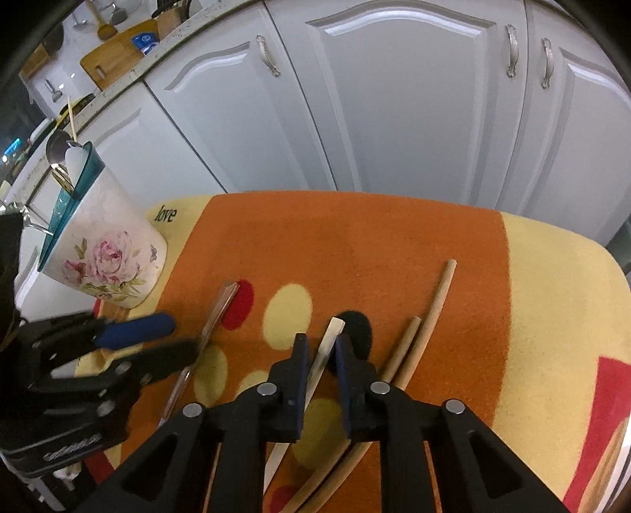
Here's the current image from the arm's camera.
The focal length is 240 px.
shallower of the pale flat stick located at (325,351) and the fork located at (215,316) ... The pale flat stick.
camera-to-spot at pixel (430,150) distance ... 17.0 in.
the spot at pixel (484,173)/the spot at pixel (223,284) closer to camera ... The spot at pixel (223,284).
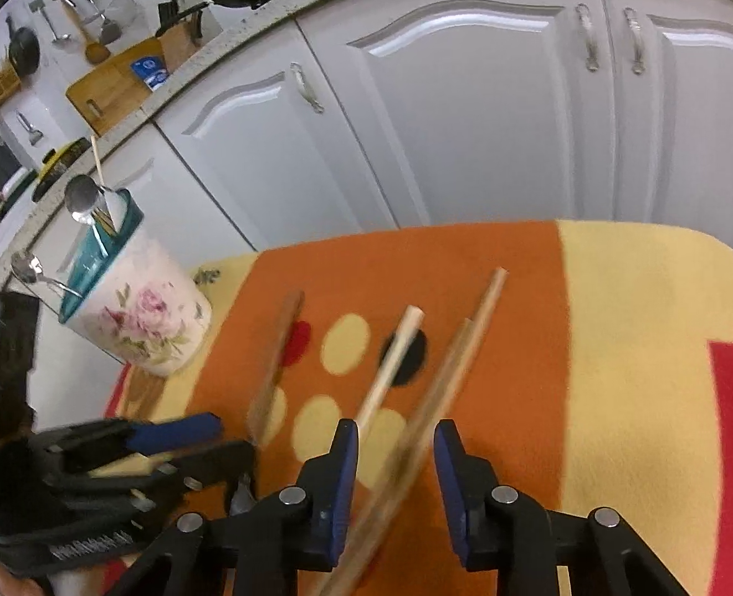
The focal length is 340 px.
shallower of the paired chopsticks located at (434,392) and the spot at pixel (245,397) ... The paired chopsticks located at (434,392).
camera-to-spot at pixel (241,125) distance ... 23.9 in.
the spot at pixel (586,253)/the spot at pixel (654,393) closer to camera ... The spot at pixel (654,393).
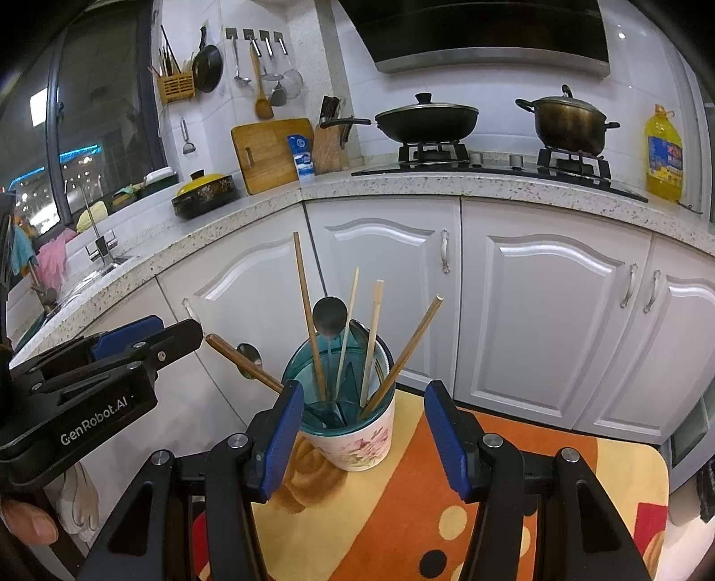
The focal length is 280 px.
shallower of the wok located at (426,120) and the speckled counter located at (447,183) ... The speckled counter.
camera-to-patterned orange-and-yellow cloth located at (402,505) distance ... 10.0 in.
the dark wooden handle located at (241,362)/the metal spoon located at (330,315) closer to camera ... The dark wooden handle.
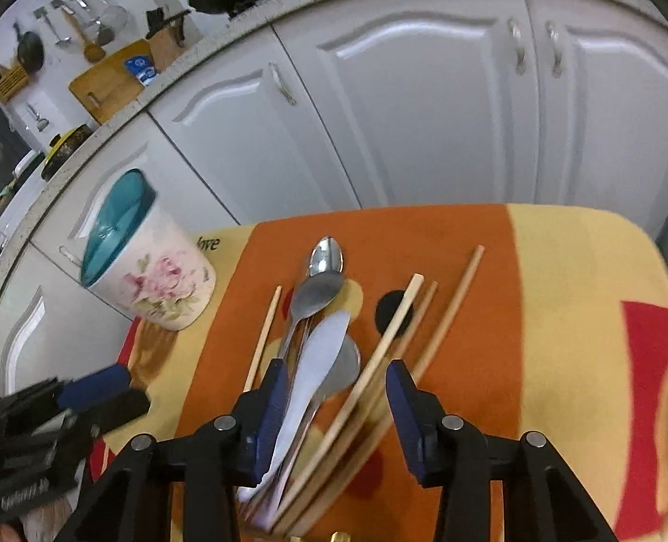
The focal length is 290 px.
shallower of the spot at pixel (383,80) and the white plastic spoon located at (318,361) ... The white plastic spoon located at (318,361).
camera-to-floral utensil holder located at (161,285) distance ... 8.9 in.
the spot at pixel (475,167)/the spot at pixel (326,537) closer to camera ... The spot at pixel (326,537).
